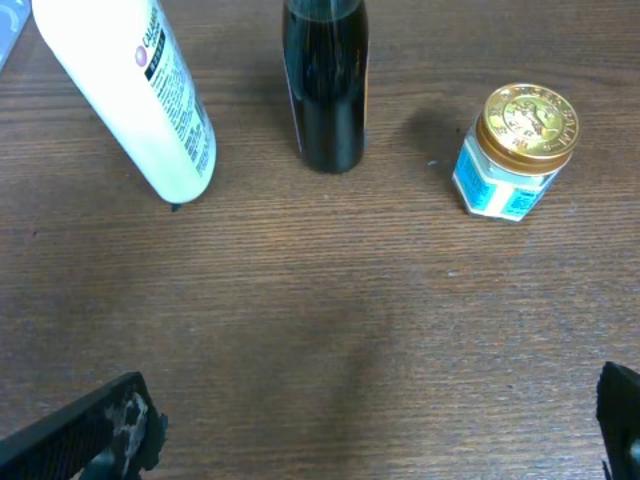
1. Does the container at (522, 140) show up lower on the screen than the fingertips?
No
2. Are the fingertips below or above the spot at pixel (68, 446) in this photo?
Above
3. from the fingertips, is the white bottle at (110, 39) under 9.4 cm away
No
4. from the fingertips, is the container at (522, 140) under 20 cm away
Yes
